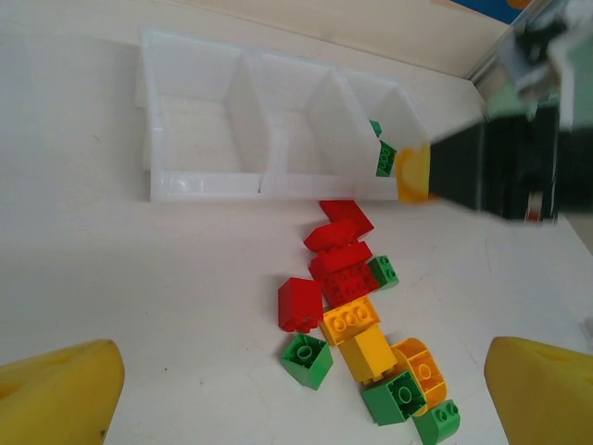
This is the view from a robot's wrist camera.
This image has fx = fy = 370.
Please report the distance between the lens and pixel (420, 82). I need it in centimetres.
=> 75.3 cm
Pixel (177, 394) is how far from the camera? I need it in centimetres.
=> 27.4 cm
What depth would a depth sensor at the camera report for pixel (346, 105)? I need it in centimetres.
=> 44.2 cm
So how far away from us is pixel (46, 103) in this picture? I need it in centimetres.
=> 35.9 cm
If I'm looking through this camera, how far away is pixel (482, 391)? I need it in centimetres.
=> 39.7 cm
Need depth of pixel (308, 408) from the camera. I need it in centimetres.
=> 31.0 cm
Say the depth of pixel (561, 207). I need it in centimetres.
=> 20.8 cm
